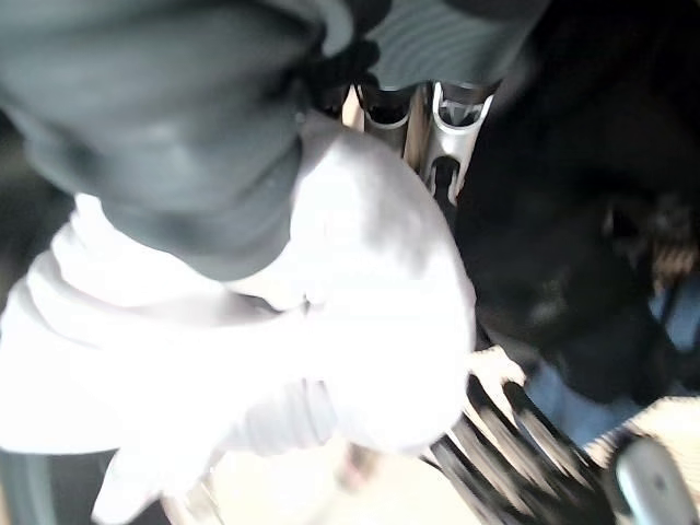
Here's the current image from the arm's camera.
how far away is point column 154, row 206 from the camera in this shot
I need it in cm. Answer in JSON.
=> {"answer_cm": 6.5}
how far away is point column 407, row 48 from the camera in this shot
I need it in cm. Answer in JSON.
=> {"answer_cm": 6.5}
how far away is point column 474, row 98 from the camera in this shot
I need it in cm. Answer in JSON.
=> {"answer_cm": 8.6}
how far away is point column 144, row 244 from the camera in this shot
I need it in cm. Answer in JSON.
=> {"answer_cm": 7.5}
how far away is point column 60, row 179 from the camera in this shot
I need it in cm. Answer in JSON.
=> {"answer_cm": 6.1}
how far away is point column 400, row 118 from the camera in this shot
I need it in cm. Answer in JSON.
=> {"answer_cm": 9.5}
